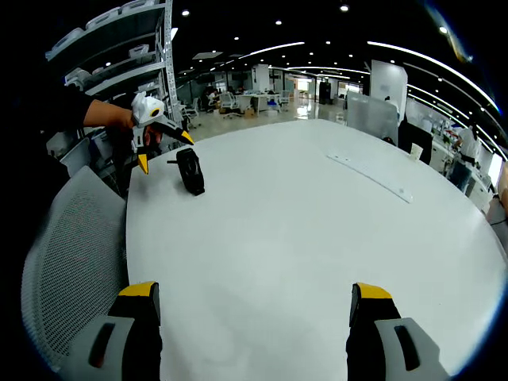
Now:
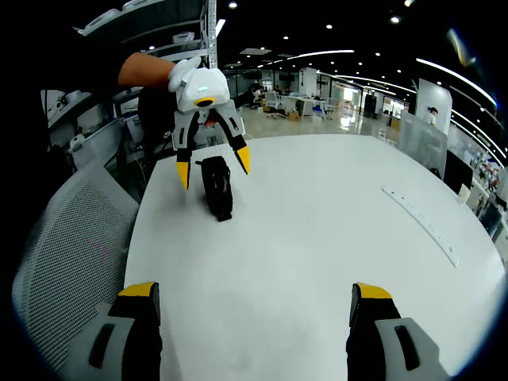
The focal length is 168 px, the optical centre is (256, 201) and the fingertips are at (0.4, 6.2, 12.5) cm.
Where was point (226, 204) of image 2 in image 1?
[199, 182]
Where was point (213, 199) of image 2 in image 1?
[188, 181]
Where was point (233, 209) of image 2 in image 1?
[205, 186]
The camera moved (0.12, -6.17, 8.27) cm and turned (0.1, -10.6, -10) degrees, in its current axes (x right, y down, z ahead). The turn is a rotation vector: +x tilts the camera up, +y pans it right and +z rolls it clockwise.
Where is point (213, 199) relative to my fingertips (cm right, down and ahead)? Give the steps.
In image 1: (188, 181)
Lens distortion: too large to triangulate
Depth ≈ 27.7 cm
Right of the camera ≈ -7.4 cm
Down from the camera ≈ -0.3 cm
From the fingertips = (right, down, depth) - fingertips = (-7.4, -0.3, 27.7) - (0.4, 6.2, 12.5) = (-7.8, -6.5, 15.2) cm
Would closing now pinch that exact spot? no
